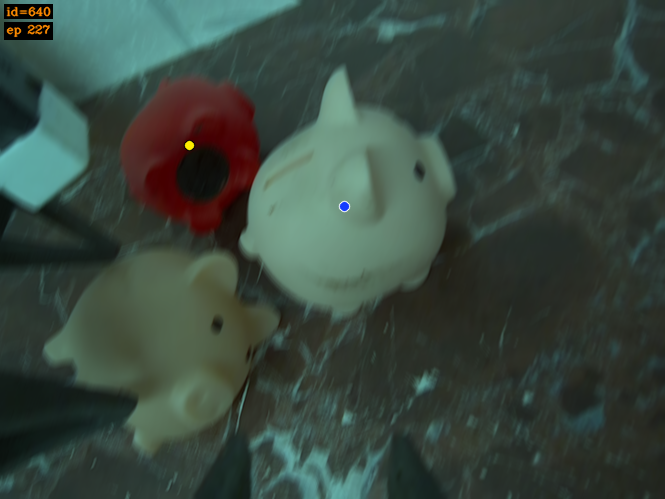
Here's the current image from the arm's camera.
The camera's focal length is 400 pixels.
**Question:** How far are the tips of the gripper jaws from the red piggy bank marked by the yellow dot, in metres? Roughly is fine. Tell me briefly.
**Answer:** Around 0.25 m to the red piggy bank marked by the yellow dot.

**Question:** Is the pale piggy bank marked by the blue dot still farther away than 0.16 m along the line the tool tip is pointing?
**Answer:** no

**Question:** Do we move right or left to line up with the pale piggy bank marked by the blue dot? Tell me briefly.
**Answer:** From what I can see, right.

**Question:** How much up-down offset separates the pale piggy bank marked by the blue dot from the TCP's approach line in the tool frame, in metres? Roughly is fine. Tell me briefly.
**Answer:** That's 0.01 m up, gripper frame.

